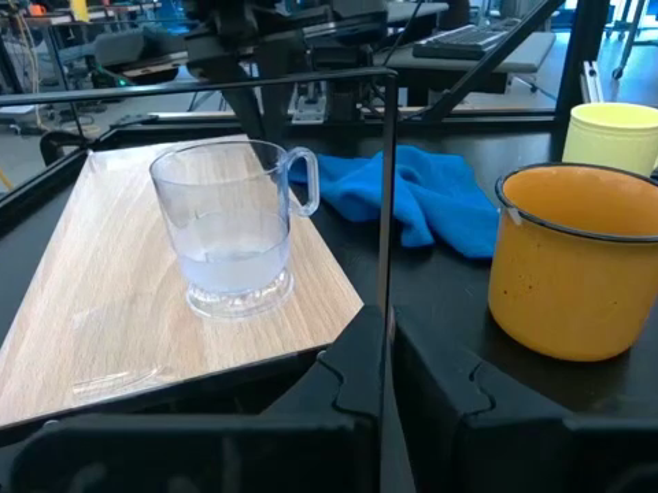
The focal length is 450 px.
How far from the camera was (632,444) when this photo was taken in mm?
34

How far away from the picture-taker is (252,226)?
249 millimetres

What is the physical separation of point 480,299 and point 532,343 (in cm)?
6.1

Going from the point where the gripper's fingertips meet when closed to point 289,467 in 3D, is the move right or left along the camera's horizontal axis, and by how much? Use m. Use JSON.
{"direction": "left", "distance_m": 0.018}

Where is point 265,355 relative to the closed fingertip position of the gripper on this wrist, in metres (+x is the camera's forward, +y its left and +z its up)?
(0.133, 0.049, -0.039)

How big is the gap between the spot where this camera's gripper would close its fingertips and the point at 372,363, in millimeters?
37

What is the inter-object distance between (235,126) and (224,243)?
0.56 metres

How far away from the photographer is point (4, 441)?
0.21 meters

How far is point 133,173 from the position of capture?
49.1cm

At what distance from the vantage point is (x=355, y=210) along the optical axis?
1.490 feet

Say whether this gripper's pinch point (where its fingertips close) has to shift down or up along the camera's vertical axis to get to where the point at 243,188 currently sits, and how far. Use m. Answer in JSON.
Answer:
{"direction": "up", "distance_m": 0.051}

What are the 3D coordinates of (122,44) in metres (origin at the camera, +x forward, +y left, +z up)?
(0.282, 0.129, 0.127)

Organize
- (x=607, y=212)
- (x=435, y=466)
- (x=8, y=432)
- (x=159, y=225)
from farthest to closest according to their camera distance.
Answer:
1. (x=159, y=225)
2. (x=607, y=212)
3. (x=8, y=432)
4. (x=435, y=466)

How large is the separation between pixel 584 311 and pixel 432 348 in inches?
8.73

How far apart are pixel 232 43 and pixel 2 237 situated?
0.36 metres

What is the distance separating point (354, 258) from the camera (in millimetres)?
402

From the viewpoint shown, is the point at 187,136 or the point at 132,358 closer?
the point at 132,358

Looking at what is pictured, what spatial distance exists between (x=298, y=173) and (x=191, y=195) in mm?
345

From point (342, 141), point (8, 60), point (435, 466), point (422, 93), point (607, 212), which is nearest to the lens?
point (435, 466)

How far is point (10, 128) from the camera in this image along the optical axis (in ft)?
12.33

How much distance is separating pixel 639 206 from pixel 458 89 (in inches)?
19.04

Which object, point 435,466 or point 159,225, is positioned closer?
point 435,466

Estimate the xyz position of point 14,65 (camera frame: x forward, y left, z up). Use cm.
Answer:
(369.0, 255.8, 147.8)

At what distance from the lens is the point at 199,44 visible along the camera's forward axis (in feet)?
0.93

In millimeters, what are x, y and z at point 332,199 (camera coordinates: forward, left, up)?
(475, -4, 50)

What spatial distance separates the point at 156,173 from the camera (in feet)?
0.78
